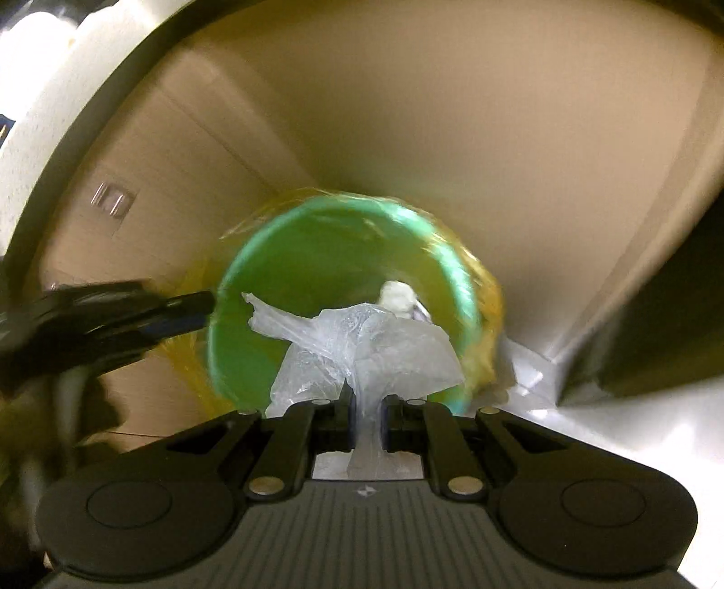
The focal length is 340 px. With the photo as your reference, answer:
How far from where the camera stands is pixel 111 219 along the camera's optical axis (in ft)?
0.808

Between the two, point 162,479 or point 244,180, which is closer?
point 162,479

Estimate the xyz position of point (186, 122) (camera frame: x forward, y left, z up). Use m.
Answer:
(0.256, 0.176, 0.177)

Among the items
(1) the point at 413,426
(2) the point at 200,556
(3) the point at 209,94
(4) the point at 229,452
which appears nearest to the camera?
(2) the point at 200,556

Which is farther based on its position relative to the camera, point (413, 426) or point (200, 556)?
point (413, 426)

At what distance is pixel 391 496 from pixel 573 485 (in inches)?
1.39

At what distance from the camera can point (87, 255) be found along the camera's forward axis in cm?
24.1

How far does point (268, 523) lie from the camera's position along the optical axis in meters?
0.046

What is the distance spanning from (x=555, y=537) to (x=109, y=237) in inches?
14.55

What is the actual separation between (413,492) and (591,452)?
0.041m

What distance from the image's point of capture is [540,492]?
4.9cm

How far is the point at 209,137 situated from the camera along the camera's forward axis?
0.919 feet

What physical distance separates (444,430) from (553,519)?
3.6 cm

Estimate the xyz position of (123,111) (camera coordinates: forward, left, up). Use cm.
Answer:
(20.5, 22.0, 17.4)

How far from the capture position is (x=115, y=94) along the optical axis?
189 millimetres

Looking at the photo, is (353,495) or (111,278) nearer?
(353,495)

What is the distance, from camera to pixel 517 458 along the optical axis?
0.060 m

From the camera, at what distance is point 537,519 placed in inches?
1.69

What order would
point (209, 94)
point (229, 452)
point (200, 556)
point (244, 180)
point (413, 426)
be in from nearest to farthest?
1. point (200, 556)
2. point (229, 452)
3. point (413, 426)
4. point (209, 94)
5. point (244, 180)

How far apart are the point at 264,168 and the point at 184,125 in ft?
0.335

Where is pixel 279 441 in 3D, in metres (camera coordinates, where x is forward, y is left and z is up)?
(0.070, 0.020, -0.031)

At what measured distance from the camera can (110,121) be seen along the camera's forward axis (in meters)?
0.199

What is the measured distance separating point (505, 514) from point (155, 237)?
1.190 ft
